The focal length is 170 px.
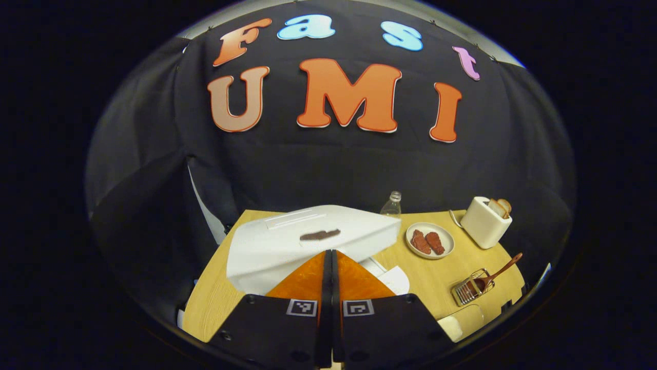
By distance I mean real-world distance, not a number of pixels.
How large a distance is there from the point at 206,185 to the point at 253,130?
0.487 metres

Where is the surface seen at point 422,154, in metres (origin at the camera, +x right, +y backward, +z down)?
(0.366, -0.556, -0.146)

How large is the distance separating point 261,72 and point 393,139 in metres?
0.559

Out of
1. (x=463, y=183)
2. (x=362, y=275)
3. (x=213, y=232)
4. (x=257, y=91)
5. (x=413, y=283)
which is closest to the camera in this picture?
(x=362, y=275)

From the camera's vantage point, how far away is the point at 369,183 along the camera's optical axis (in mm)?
635

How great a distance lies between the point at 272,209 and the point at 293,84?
626 mm

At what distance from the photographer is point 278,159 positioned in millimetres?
609

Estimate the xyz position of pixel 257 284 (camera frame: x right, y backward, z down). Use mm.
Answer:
(-71, -125, 111)

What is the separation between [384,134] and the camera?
20.73 inches

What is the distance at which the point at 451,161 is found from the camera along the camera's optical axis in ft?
1.836

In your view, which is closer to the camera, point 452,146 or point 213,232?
point 452,146

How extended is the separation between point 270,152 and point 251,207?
1.368 feet

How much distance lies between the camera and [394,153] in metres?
0.563

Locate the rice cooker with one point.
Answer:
[308,243]

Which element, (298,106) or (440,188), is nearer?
(298,106)

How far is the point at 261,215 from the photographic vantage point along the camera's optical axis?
666 mm

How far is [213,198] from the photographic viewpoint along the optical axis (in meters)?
0.772

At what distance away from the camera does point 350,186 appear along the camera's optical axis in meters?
0.647
